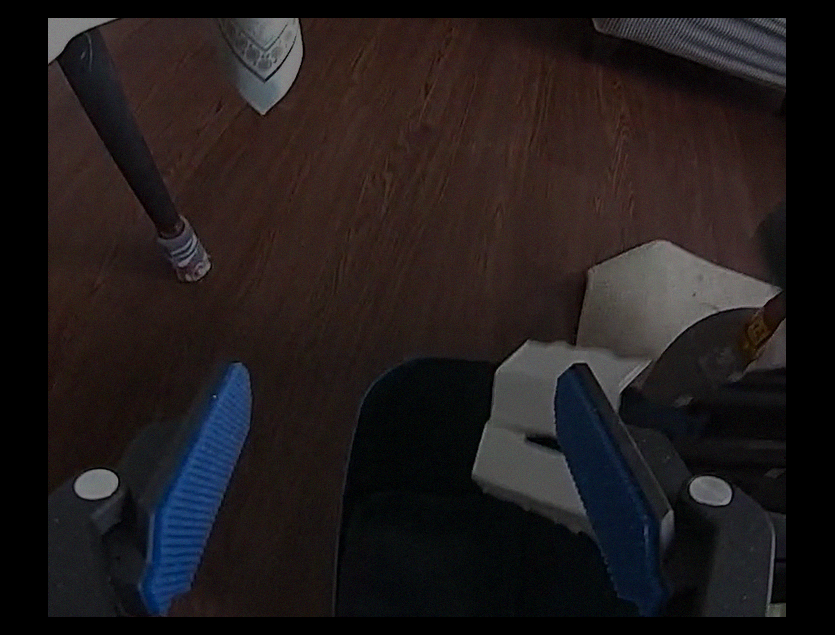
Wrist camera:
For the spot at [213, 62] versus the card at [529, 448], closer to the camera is the card at [529, 448].
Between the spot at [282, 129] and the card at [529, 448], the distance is 74.0 centimetres.
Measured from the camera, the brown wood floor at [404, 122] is 92.7 centimetres away.
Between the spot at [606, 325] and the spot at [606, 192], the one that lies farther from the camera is the spot at [606, 192].
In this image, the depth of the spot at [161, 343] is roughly 65.4 centimetres.
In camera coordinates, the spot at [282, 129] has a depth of 87.1 centimetres.
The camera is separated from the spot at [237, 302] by 70.3 centimetres.
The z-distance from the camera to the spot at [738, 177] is 101.2 centimetres.
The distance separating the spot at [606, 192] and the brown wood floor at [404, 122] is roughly 35.3 centimetres.
